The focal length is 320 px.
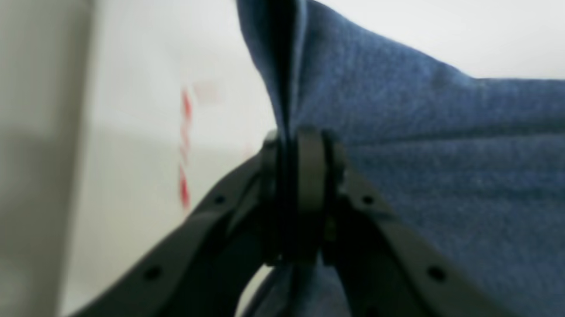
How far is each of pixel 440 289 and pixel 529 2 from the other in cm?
38.8

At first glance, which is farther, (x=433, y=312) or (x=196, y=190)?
(x=196, y=190)

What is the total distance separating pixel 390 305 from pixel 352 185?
35 mm

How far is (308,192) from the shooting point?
0.093 metres

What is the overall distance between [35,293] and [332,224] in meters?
0.518

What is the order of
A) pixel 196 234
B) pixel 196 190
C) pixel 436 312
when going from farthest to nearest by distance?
pixel 196 190
pixel 196 234
pixel 436 312

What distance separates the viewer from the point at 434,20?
342 millimetres

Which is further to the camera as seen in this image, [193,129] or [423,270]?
[193,129]

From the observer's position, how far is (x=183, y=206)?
0.371m

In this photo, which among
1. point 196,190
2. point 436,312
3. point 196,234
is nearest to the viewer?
point 436,312

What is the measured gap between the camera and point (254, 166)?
0.102 meters

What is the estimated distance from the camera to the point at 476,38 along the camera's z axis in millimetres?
320

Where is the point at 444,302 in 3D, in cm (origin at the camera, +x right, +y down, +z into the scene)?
(2.8, 2.5, 5.3)

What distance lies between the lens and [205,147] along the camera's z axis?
1.270 feet

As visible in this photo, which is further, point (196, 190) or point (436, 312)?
point (196, 190)

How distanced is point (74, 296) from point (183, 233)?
1.310 ft

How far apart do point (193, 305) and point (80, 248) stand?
411mm

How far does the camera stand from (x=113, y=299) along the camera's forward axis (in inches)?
2.23

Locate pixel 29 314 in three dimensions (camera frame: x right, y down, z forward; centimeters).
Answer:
(-34.1, 21.2, 43.4)

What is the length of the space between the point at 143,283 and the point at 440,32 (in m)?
0.373

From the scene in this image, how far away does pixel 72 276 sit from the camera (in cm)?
38.7

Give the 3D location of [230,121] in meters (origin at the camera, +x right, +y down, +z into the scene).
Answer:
(-0.062, -0.044, 0.388)

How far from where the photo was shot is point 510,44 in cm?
30.7
